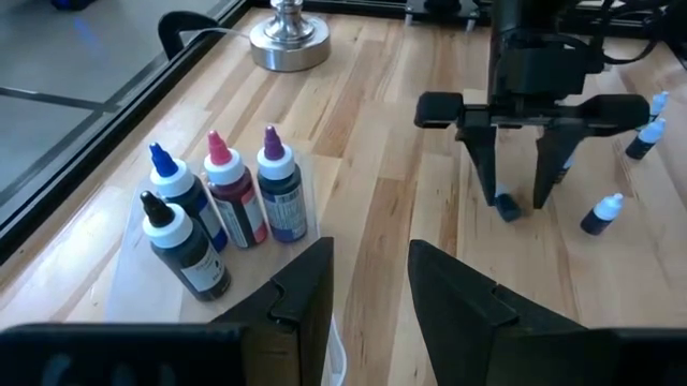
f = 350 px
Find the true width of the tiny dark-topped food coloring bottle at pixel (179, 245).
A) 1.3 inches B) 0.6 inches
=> A
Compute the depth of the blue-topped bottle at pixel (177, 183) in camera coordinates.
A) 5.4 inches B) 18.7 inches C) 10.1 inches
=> C
